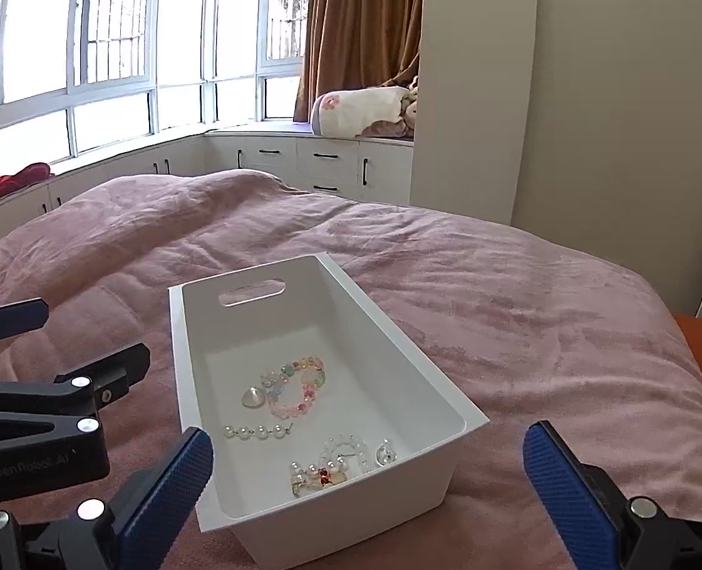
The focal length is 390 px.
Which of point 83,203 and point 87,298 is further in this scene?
point 83,203

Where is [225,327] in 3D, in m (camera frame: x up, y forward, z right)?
(-0.048, 0.434, -0.147)

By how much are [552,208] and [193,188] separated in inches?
44.37

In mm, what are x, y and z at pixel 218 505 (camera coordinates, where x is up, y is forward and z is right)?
(-116, 173, -73)

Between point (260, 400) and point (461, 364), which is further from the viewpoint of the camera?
point (461, 364)

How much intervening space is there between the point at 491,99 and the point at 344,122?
30.42 inches

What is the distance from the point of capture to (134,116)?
2.266 meters

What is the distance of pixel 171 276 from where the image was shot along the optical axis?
0.561 metres

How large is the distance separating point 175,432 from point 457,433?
263 mm

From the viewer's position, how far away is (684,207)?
951 millimetres

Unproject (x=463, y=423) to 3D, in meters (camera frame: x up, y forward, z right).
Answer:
(-0.087, 0.224, 0.071)

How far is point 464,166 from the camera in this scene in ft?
4.071

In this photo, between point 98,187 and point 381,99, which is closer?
point 98,187

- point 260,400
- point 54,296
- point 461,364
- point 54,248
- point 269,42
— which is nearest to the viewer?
point 260,400

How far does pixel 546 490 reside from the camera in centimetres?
9.0

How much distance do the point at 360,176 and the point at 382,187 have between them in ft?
0.403

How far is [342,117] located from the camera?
1672mm

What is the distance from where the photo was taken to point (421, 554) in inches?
8.79

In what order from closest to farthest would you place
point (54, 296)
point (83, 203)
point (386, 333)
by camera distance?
point (386, 333) → point (54, 296) → point (83, 203)

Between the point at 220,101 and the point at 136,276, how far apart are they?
2.760 metres

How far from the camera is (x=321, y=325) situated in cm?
47.3

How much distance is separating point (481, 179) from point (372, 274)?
0.842 metres

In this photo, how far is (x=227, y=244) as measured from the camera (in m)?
0.661
